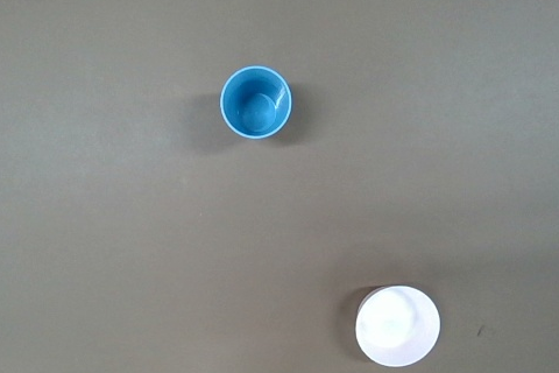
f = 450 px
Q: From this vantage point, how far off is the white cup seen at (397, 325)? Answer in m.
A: 0.668m
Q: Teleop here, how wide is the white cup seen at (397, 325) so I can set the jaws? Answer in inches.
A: 4.7in
